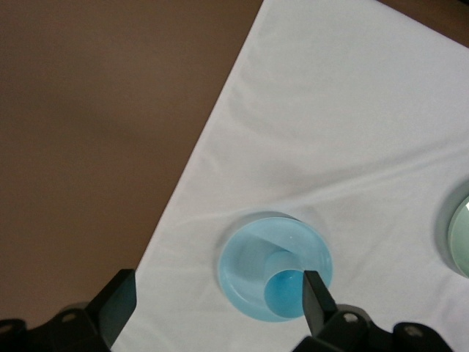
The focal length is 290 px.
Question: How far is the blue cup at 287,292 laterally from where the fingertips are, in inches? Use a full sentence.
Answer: Lining my fingers up with the blue cup at 287,292 takes a sideways move of 3.5 inches right.

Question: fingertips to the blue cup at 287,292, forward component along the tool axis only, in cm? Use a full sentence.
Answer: Measured along the approach axis, the fingertips are short of the blue cup at 287,292 by 25.9 centimetres.

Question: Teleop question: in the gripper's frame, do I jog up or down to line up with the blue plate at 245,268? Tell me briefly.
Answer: Move the gripper down.

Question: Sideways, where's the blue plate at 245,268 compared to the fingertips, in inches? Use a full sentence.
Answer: The lateral offset of the blue plate at 245,268 from the gripper fingertips is 0.9 inches right.

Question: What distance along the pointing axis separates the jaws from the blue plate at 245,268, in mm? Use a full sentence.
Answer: The fingertips would come level with the blue plate at 245,268 after a forward move of 299 millimetres.

